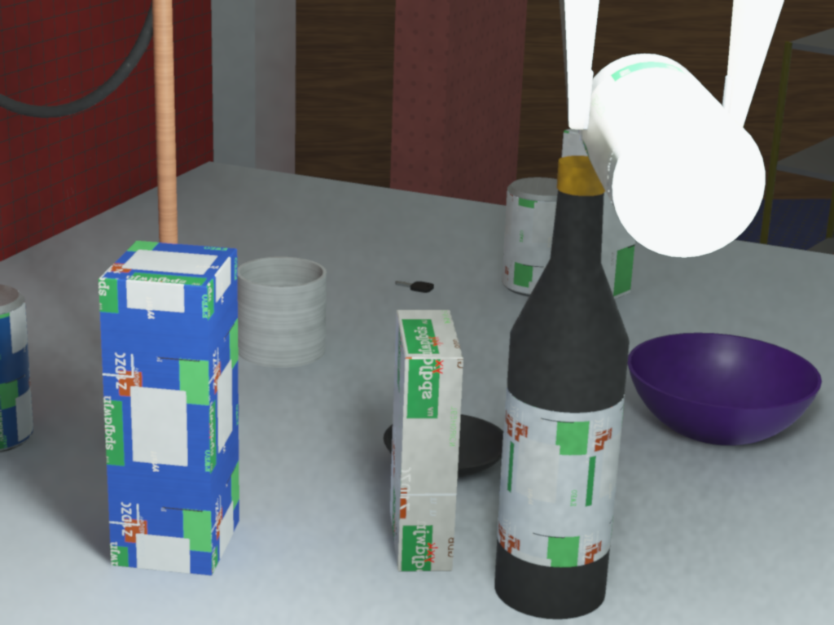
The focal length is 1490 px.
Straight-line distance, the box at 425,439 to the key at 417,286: 56.9 cm.
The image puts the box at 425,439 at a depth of 99.3 cm.
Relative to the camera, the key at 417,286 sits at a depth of 155.1 cm.
